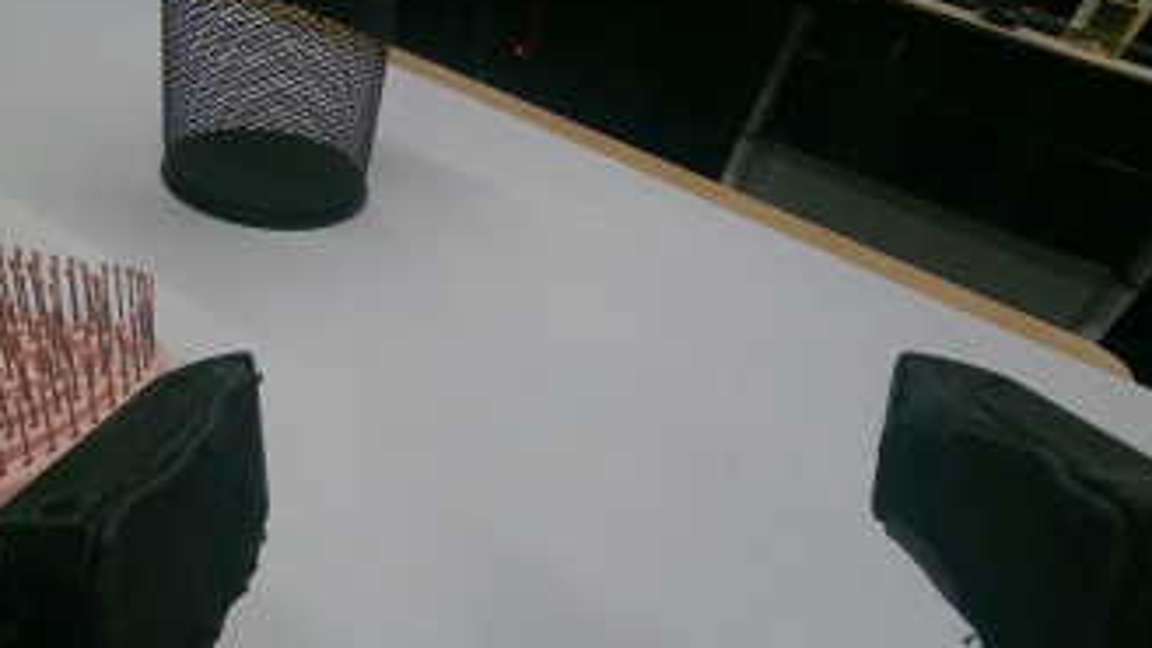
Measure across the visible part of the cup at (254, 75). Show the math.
Physical span ≈ 7.9 cm
Endpoints: (162, 75), (383, 75)
Span in the image = 383 − 162 = 221 px
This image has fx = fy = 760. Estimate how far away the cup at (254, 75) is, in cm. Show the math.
Depth = focal length × physical span / span in the image = 760 × 7.9 / 221 = 27.2 cm
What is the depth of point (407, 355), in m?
0.250
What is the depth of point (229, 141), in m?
0.275
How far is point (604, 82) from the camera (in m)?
1.812
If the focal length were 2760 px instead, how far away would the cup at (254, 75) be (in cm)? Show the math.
Depth = focal length × physical span / span in the image = 2760 × 7.9 / 221 = 98.7 cm
